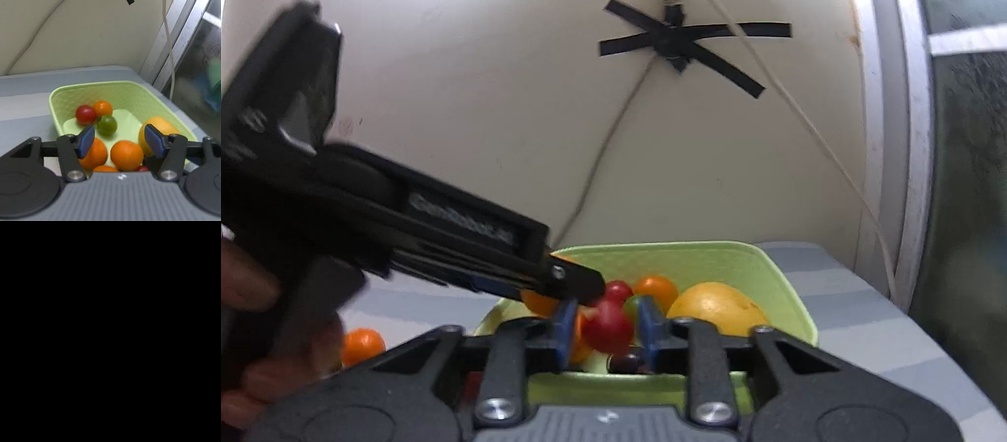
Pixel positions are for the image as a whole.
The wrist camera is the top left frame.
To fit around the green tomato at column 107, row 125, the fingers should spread 1 in.
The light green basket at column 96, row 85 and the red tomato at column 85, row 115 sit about 2 in from each other.
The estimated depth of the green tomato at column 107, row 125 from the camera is 8 in.
